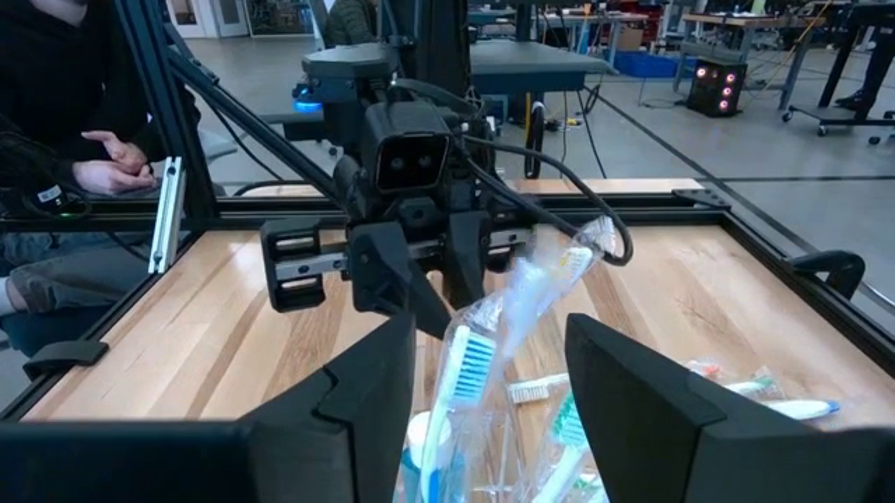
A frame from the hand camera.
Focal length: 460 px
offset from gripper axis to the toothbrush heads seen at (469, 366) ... left: 0.003 m, down: 0.046 m
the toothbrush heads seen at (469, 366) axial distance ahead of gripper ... 0.051 m
